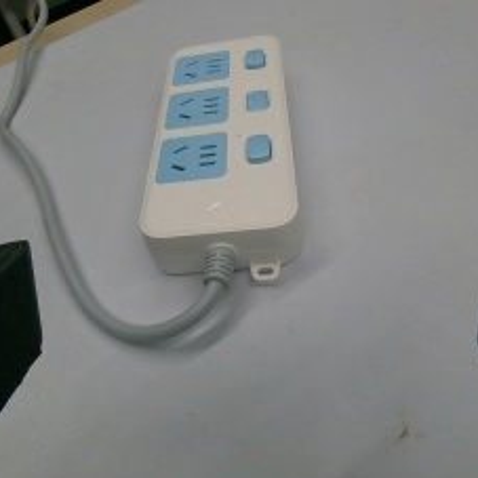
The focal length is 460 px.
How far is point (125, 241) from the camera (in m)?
0.24
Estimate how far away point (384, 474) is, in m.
0.15
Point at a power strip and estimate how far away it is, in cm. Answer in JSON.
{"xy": [220, 186], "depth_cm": 20.8}
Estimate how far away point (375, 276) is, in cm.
19.8
